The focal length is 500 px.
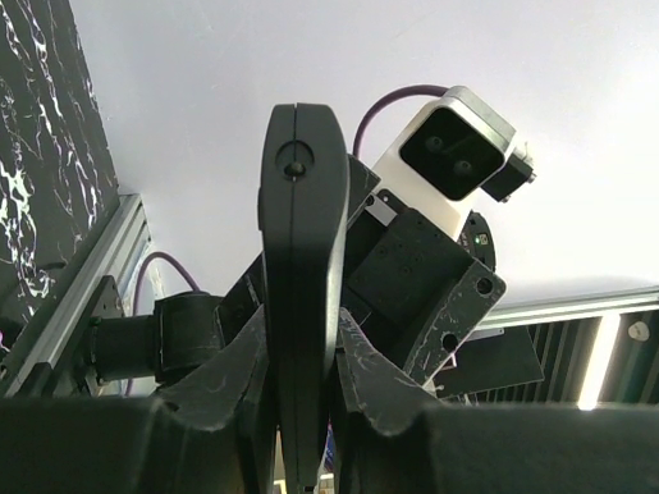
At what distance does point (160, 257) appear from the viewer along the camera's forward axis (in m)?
0.77

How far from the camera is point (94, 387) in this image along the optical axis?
18.58 inches

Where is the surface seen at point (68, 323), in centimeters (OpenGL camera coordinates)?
(-24.4, -7.1, -45.4)

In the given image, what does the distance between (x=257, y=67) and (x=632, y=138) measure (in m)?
0.59

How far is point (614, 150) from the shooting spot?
0.80 m

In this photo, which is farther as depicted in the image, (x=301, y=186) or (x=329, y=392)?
(x=329, y=392)

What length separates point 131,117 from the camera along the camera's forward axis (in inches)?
26.97

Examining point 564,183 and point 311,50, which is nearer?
point 311,50

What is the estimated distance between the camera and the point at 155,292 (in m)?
0.77

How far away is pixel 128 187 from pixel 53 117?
0.27 meters

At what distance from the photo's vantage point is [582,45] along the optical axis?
2.342 feet

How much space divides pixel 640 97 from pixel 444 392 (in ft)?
2.05

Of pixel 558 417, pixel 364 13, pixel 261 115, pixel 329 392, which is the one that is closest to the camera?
pixel 558 417

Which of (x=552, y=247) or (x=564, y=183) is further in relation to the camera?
(x=552, y=247)

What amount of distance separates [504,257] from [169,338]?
624 mm

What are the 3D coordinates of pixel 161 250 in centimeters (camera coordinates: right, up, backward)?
(-27.2, -0.5, -79.8)

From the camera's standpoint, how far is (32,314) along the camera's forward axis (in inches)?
15.67

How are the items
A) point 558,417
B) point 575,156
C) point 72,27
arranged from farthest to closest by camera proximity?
1. point 575,156
2. point 72,27
3. point 558,417

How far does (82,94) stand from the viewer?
0.56 meters

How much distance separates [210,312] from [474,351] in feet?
2.33

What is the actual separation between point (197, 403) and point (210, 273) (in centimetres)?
77.8

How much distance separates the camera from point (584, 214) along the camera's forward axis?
857 millimetres

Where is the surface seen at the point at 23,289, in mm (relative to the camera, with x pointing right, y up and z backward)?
(-246, -34, -388)
